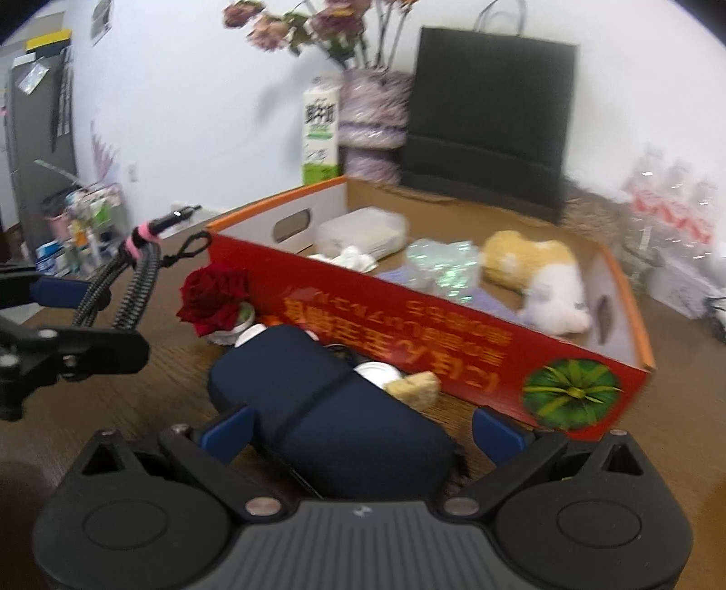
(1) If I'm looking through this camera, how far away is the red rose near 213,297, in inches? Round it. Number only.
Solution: 9
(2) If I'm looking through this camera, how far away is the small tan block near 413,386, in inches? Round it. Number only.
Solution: 8
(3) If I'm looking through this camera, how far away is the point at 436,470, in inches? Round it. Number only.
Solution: 6
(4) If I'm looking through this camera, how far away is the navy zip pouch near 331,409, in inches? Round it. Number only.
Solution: 6
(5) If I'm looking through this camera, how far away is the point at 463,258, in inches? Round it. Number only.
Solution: 10
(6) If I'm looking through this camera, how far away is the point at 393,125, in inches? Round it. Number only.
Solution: 20
